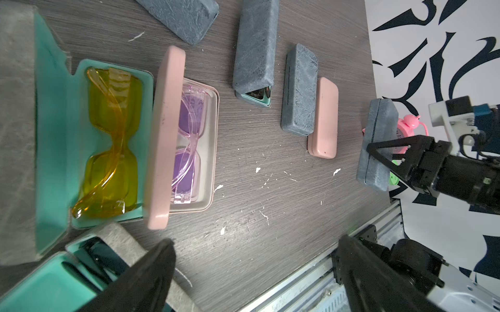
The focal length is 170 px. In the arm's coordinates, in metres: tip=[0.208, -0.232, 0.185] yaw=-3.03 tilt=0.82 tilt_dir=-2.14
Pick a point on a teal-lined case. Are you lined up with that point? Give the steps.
Teal-lined case: pixel (54, 135)
Where the gripper would land, going straight down: (184, 207)
Gap right in the picture ≈ -0.121 m
Gap up in the picture ≈ 0.072 m
Picture right, in the arm's axes = (cos(yaw), sin(yaw)) = (cos(-3.03), sin(-3.03)) = (-0.994, -0.111)
Picture up, in the arm's axes = (-sin(yaw), cos(yaw)) = (0.111, -0.994)
Move = gap right * picture right + gap up * picture up = -0.121 * (-0.994, -0.111) + 0.072 * (0.111, -0.994) = (0.128, -0.058) m
New position = tip + move = (0.208, -0.232) + (0.128, -0.058) = (0.336, -0.290) m
Length of the move = sqrt(0.128^2 + (-0.058)^2) = 0.141 m
Lined up (within 0.02 m)? 0.141 >= 0.02, so no
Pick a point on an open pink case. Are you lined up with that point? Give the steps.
Open pink case: pixel (164, 135)
Where the gripper would land, going straight down: (184, 207)
Gap right in the picture ≈ -0.037 m
Gap up in the picture ≈ 0.072 m
Picture right, in the arm's axes = (cos(yaw), sin(yaw)) = (cos(-3.03), sin(-3.03)) = (-0.994, -0.111)
Picture up, in the arm's axes = (-sin(yaw), cos(yaw)) = (0.111, -0.994)
Move = gap right * picture right + gap up * picture up = -0.037 * (-0.994, -0.111) + 0.072 * (0.111, -0.994) = (0.045, -0.067) m
New position = tip + move = (0.208, -0.232) + (0.045, -0.067) = (0.253, -0.299) m
Length of the move = sqrt(0.045^2 + (-0.067)^2) = 0.081 m
Lined up (within 0.02 m)? 0.081 >= 0.02, so no
